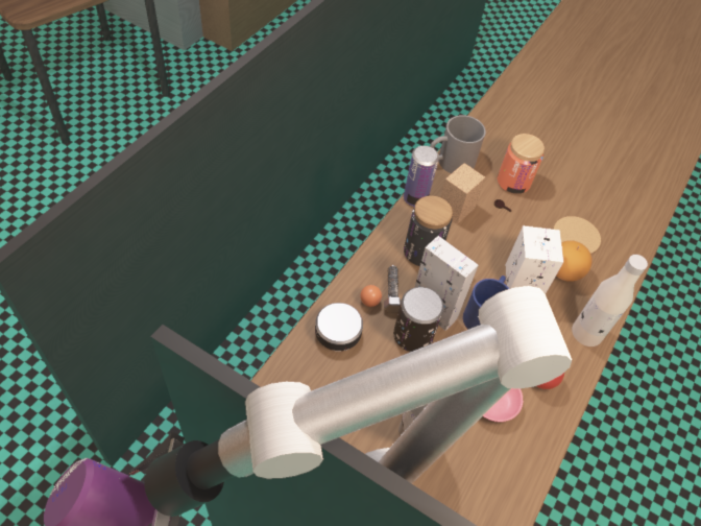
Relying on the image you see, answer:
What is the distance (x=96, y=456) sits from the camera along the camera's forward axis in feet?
5.511

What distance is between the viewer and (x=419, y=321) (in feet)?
3.736

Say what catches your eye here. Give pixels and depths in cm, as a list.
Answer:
- can [420, 174]: 134.3 cm
- mug [458, 148]: 143.0 cm
- ball [370, 295]: 124.6 cm

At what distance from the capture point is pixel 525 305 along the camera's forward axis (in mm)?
643

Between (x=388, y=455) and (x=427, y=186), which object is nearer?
(x=388, y=455)

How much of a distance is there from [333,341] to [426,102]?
57.85 inches

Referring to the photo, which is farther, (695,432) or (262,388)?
(695,432)

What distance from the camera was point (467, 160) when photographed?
1455 millimetres

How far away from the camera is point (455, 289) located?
3.790 ft

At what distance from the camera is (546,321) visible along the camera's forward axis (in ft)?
2.087

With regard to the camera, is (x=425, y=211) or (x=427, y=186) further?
(x=427, y=186)

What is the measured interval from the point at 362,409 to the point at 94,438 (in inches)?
41.91

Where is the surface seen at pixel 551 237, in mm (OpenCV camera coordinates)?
(371, -47, 1245)

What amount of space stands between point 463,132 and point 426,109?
1021mm

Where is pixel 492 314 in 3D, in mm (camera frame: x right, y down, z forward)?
(138, 50, 654)

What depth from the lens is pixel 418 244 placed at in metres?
1.282

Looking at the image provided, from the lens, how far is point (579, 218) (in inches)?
56.70

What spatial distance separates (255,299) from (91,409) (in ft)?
1.969
